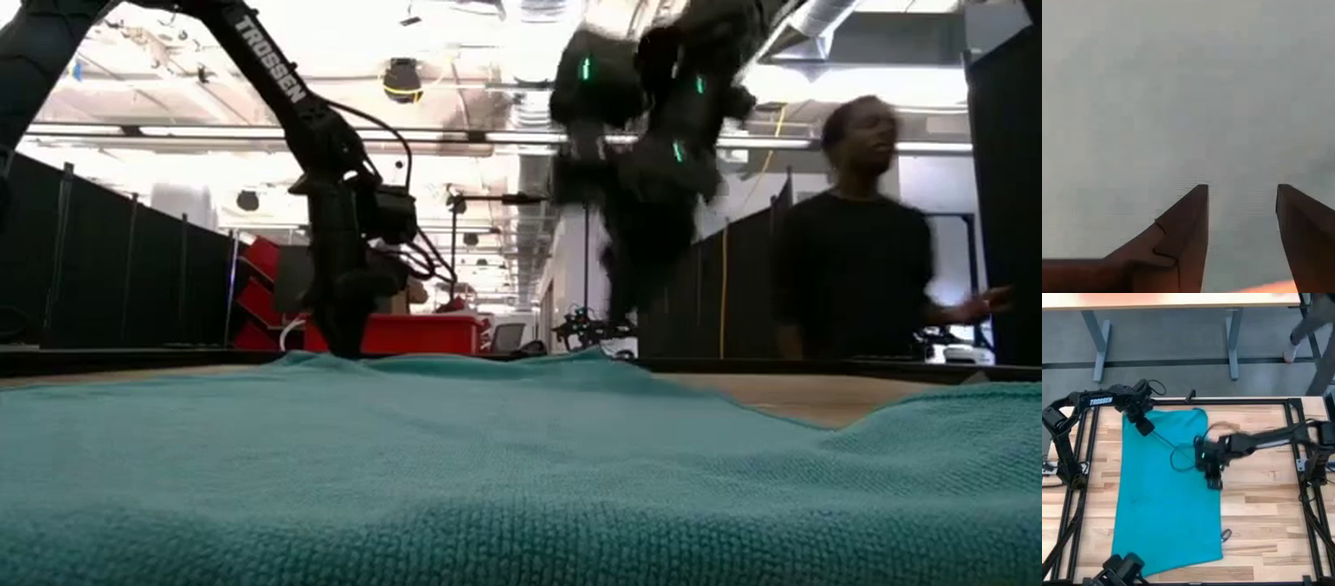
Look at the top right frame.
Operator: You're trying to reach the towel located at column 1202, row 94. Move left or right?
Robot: left
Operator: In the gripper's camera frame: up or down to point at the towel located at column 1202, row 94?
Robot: up
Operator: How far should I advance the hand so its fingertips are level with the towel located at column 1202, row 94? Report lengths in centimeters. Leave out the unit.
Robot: 7.0
